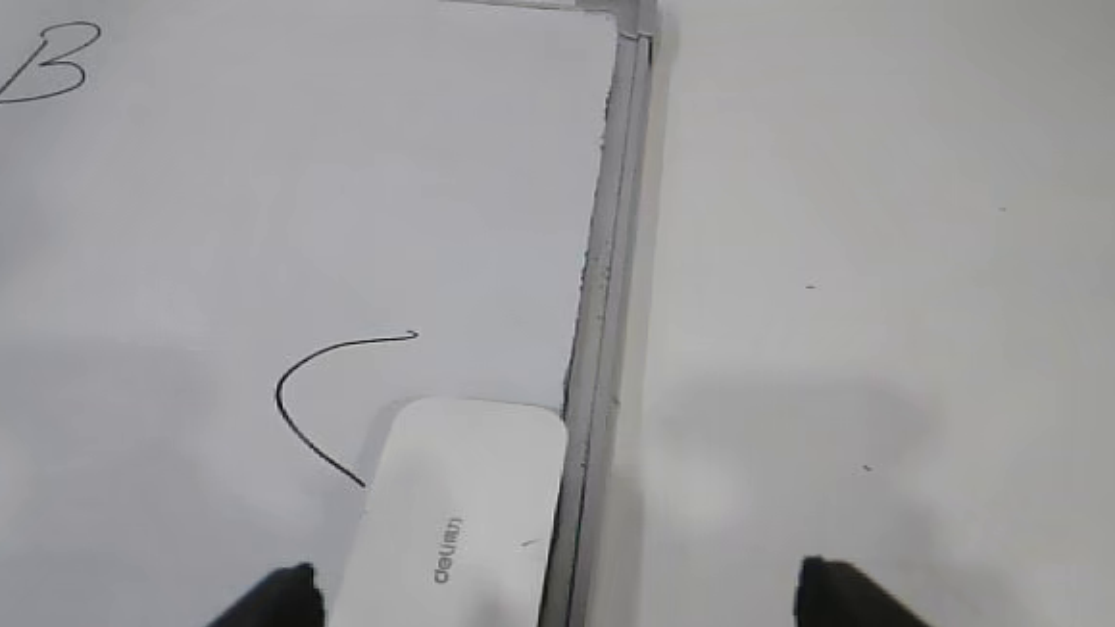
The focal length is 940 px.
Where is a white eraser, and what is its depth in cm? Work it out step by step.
Position in the image: (448, 595)
Opposite edges: (344, 579), (539, 611)
Size in pixels = √((539 − 344)² + (611 − 579)²) = 198 px
Actual size ≈ 6.2 cm
Depth = focal length × actual size / size in pixels = 940 × 6.2 / 198 = 29.4 cm
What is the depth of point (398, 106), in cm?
46.8
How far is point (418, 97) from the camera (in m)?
0.47
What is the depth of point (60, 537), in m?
0.34
